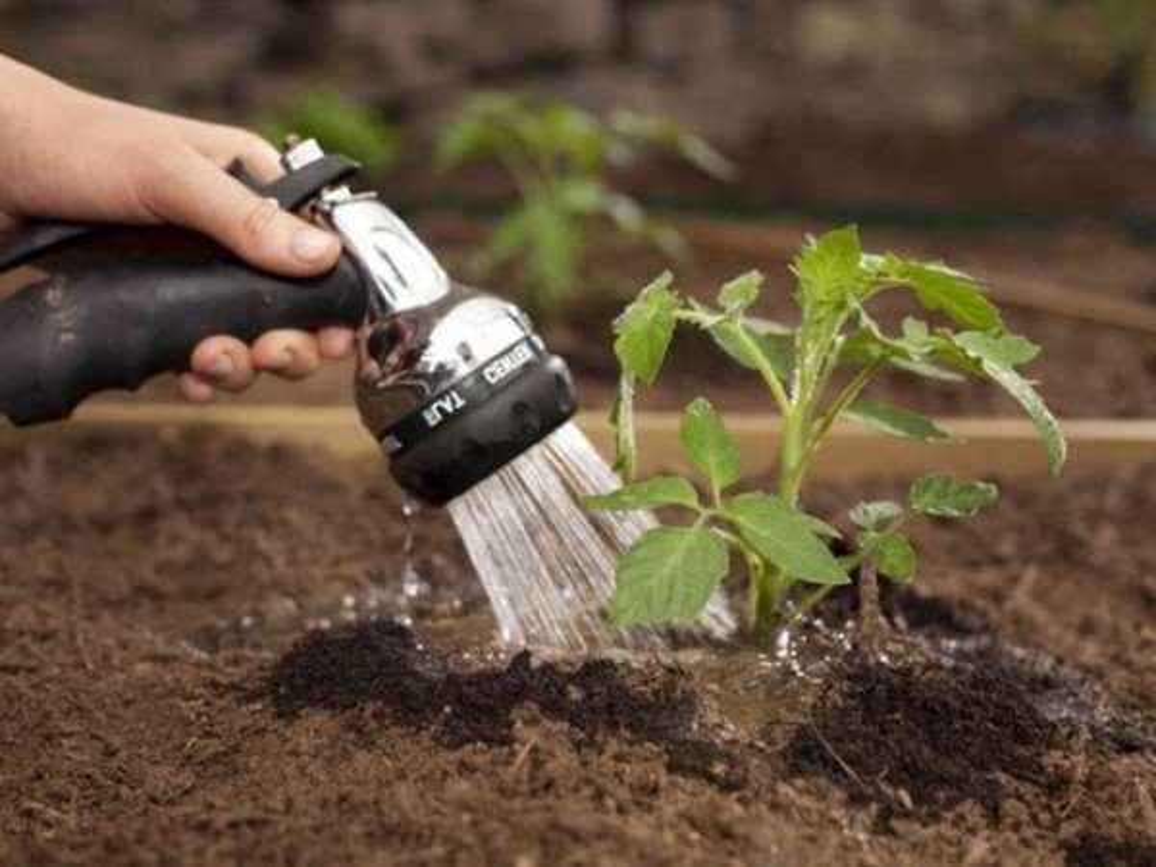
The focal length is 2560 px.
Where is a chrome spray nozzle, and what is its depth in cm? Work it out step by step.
Pixel: (438, 357)
Opposite edges: (311, 141), (503, 465)
Size in pixels = √((503 − 311)² + (465 − 141)²) = 377 px
Physical size ≈ 12.5 cm
Distance = focal length × physical size / size in pixels = 2560 × 12.5 / 377 = 84.9 cm
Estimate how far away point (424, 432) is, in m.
0.844
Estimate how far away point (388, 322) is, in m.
0.861
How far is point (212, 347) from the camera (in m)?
0.879
